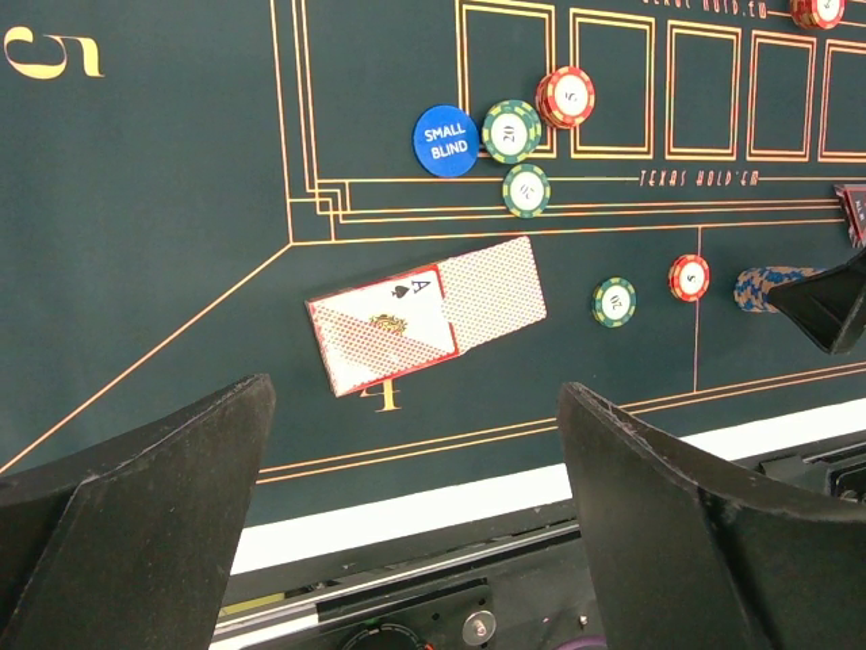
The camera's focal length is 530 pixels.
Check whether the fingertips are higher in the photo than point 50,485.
Yes.

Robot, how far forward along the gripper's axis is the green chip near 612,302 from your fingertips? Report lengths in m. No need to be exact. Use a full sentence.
Measured along the approach axis, the fingertips are short of the green chip near 612,302 by 0.21m.

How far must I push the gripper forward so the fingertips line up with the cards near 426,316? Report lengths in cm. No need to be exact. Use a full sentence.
In the gripper's forward direction, the gap from the tips to the cards near 426,316 measures 16cm.

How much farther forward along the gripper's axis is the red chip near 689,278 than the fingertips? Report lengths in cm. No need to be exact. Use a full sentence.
The remaining forward travel before the fingers are even with the red chip near 689,278 is 25cm.

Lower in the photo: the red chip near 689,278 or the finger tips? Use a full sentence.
The finger tips are lower in the photo.

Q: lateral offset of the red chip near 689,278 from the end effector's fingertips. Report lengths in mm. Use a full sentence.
The lateral move that lines the hand up with the red chip near 689,278 is 224mm to the right.

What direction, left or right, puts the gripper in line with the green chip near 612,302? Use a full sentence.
To line up with the green chip near 612,302, the gripper must shift right.

